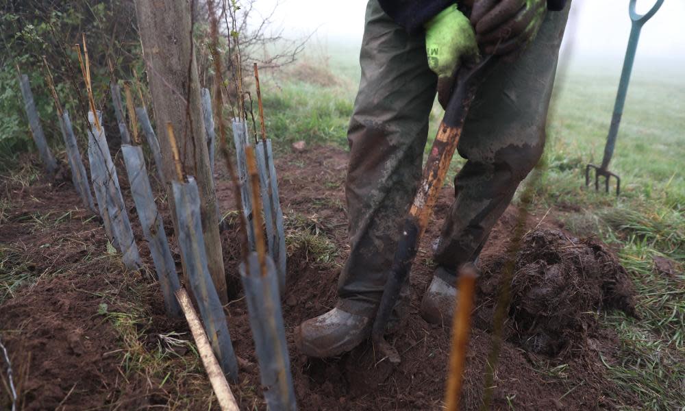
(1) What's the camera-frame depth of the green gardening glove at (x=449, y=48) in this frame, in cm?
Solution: Close to 120.7 centimeters.
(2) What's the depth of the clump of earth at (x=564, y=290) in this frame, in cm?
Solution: Close to 150.0 centimeters.
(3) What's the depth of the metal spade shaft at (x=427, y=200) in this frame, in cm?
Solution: Close to 119.9 centimeters.
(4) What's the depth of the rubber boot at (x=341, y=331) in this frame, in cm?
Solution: Close to 133.7 centimeters.
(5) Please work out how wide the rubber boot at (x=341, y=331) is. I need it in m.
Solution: I'd say 0.119 meters.
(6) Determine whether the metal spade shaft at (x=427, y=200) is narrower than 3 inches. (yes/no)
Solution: yes
